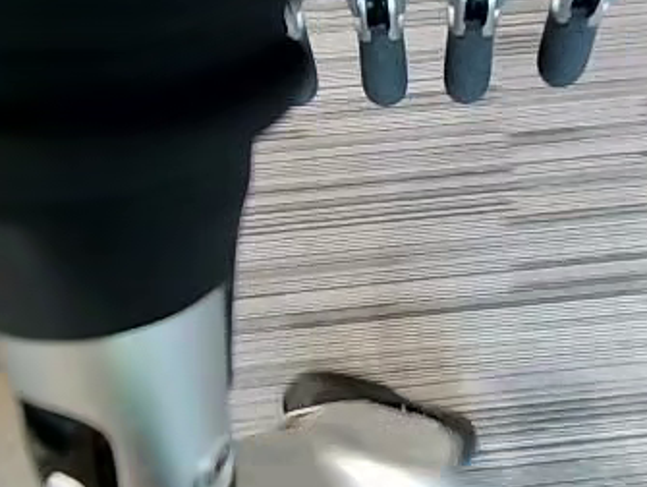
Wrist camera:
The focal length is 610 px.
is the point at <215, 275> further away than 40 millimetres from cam Yep.
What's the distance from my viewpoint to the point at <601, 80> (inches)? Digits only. 23.5
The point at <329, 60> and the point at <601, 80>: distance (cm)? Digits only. 27.9
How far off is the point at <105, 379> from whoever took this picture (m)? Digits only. 0.070
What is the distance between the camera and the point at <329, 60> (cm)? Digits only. 62.5
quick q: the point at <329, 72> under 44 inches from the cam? Yep.
